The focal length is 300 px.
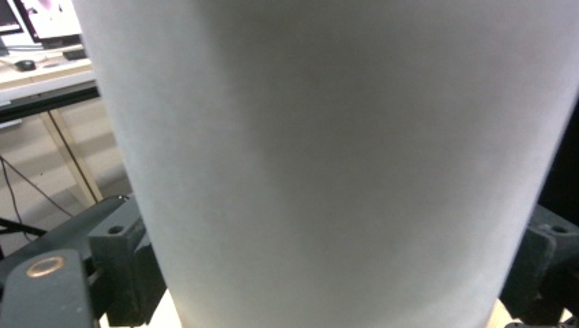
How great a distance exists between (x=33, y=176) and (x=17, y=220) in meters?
0.18

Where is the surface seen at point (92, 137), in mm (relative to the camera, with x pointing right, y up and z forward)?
(-889, 118, 1330)

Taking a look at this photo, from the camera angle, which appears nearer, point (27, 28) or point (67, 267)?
point (67, 267)

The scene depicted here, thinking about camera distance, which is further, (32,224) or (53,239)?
(32,224)

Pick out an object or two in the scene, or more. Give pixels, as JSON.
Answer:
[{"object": "top cup", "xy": [328, 164]}]

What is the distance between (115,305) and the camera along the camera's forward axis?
0.07 m

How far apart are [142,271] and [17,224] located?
3.411ft

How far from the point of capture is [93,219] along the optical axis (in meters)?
0.86

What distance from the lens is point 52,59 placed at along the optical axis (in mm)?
1275

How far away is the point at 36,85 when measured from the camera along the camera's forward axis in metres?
1.08

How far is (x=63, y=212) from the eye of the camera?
4.346 ft

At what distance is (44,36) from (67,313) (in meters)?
1.73

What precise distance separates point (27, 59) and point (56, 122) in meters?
0.30

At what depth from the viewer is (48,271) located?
2.35 inches

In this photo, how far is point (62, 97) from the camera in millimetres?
883

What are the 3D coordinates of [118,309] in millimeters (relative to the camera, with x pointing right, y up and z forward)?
(-40, -34, 69)

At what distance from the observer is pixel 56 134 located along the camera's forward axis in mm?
1220

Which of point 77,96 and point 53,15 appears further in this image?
point 53,15
